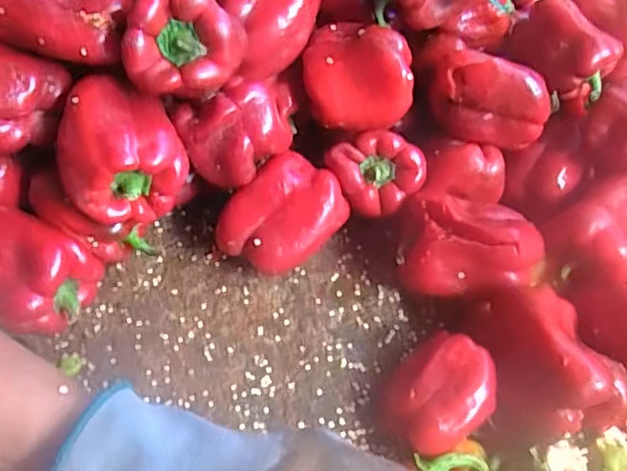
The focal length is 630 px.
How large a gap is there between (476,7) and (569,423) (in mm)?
290

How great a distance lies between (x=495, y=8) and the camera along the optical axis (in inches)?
17.85

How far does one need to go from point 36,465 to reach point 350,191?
29.1 cm

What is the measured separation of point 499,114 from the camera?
0.44 m

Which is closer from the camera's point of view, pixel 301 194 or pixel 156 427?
pixel 156 427

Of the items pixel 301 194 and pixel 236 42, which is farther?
pixel 301 194

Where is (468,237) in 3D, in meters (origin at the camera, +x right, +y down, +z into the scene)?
(0.107, 0.001, 0.438)

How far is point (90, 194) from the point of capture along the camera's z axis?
420 mm

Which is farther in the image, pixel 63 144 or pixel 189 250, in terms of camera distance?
pixel 189 250

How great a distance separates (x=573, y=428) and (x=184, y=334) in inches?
11.18

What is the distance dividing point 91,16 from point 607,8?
35.8cm

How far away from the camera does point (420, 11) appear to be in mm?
440

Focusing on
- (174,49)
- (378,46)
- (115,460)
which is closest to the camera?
(115,460)

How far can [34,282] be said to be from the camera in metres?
0.43

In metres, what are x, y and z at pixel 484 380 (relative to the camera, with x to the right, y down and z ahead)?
(0.113, 0.096, 0.417)

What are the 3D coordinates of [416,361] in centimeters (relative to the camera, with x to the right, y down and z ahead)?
(7.2, 8.8, 44.1)

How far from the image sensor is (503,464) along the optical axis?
0.42 meters

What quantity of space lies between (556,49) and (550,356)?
21.9cm

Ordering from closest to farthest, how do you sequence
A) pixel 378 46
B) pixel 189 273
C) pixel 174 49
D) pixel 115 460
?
1. pixel 115 460
2. pixel 174 49
3. pixel 378 46
4. pixel 189 273

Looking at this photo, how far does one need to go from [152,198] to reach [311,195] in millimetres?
114

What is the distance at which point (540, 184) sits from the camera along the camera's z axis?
46.8cm

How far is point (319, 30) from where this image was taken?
0.47 m

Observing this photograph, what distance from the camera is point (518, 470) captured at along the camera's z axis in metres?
0.41
